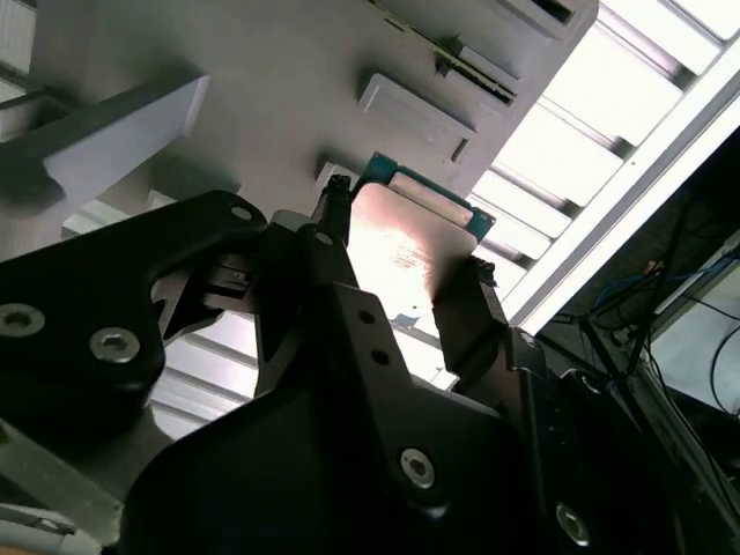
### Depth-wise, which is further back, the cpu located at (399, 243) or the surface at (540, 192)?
The more distant is the surface at (540, 192).

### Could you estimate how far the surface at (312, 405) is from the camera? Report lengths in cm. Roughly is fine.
7 centimeters or so.

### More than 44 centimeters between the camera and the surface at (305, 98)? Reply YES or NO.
NO

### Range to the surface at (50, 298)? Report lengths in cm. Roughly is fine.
The camera is 7 centimeters from the surface at (50, 298).

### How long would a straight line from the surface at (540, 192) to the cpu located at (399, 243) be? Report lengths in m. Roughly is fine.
roughly 0.14 meters

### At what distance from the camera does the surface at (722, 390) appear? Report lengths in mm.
That's 1306 millimeters.

